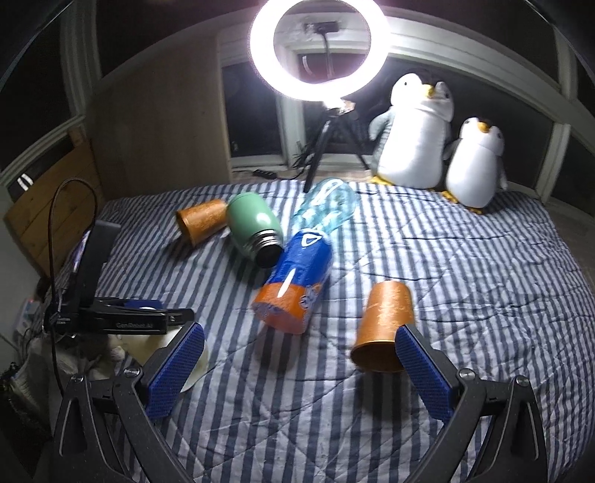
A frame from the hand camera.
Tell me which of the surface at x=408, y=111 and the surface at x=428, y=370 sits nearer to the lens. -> surface at x=428, y=370
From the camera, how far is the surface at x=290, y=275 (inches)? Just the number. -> 10.1
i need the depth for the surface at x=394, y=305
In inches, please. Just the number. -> 8.6
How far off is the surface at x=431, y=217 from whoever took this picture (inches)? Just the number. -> 15.7
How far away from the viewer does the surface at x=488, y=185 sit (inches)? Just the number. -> 14.0
